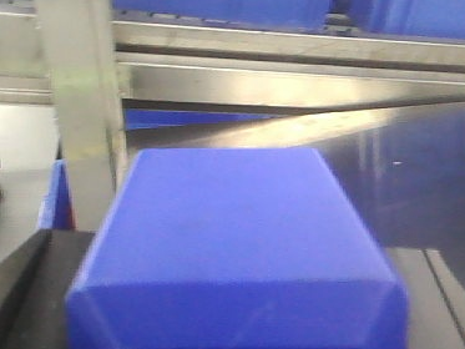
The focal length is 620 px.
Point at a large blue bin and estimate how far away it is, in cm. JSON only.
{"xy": [236, 303], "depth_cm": 7.2}
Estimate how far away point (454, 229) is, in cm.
48.3
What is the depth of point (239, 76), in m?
0.62
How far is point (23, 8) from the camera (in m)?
0.61
